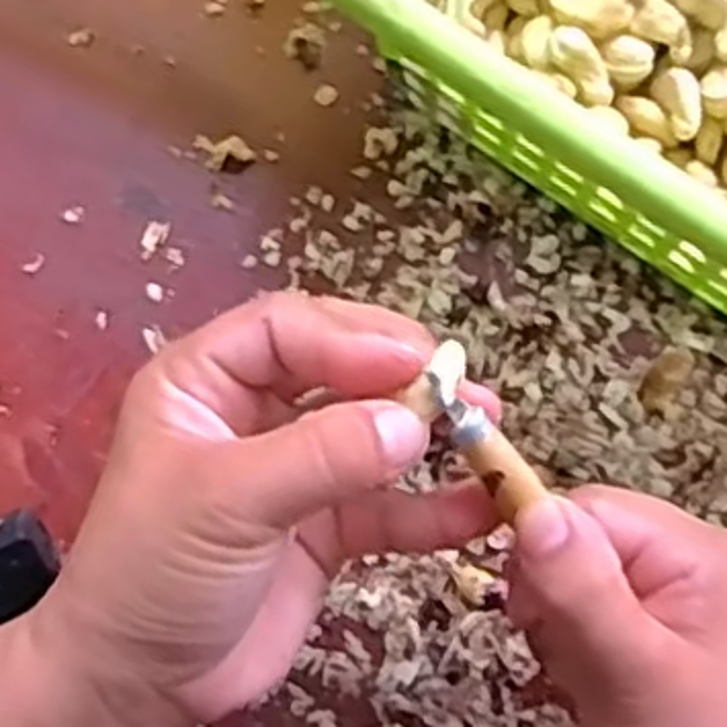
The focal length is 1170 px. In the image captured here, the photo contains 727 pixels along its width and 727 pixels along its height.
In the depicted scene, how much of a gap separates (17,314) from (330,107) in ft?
0.415

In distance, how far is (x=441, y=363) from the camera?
0.274 metres

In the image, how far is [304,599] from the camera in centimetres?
29.8

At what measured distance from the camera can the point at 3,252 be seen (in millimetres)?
377

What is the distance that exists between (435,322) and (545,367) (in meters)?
0.038

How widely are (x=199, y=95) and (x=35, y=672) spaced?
21.1 centimetres

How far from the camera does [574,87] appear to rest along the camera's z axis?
37.4 centimetres

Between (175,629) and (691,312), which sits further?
(691,312)

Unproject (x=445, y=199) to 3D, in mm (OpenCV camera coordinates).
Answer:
(27, -54, 396)

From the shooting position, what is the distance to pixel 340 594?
0.356 metres

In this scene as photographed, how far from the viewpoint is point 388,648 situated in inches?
13.79

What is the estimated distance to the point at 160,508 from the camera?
25.9cm

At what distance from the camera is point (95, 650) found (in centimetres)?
26.2

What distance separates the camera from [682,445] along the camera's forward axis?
0.376m

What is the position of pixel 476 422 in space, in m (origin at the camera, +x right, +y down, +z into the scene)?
(0.026, 0.014, 0.273)

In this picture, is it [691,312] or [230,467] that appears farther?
[691,312]

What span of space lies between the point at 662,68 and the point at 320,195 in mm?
115

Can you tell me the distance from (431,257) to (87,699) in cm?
18.8

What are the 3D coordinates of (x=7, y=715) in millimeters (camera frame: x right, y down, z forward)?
(-83, 83, 266)

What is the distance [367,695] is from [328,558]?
0.221 feet
